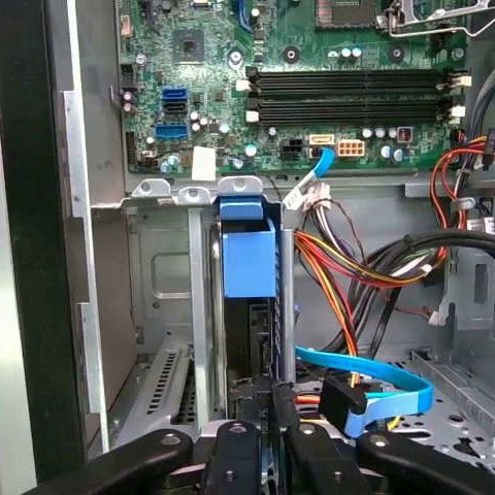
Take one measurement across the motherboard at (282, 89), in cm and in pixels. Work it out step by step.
True size ≈ 23.9 cm
Opposite edges: (121, 89), (463, 89)
Size in the image = 463 − 121 = 342 px
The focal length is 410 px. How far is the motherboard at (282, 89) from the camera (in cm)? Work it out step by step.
Depth = focal length × true size / size in the image = 410 × 23.9 / 342 = 28.7 cm
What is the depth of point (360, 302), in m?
0.267
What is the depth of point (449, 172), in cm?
30.3
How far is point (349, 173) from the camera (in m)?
0.309
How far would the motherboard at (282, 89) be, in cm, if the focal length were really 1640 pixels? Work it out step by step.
Depth = focal length × true size / size in the image = 1640 × 23.9 / 342 = 114.6 cm
